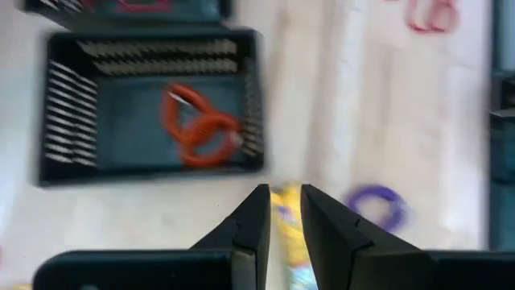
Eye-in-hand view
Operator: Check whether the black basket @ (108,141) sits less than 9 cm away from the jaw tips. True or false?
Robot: False.
